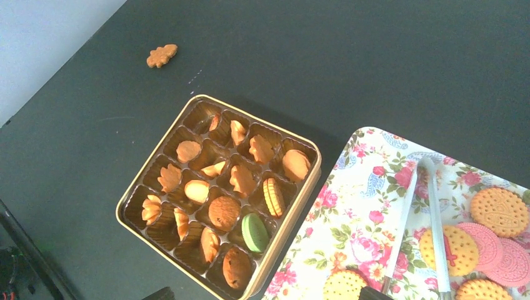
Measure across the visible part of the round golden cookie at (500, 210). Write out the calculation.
True size ≈ 4.4 cm
Edges: (489, 228), (512, 192)
Size in pixels = √((512 - 489)² + (228 - 192)²) = 43 px
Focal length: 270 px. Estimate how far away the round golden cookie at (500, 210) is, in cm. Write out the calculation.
Distance = focal length × true size / size in pixels = 270 × 4.4 / 43 = 27.6 cm
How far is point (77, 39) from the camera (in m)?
0.559
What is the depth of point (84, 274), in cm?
34.8
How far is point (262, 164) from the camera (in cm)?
31.4
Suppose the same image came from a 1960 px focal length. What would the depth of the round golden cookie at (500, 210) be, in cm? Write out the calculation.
Distance = focal length × true size / size in pixels = 1960 × 4.4 / 43 = 200.6 cm
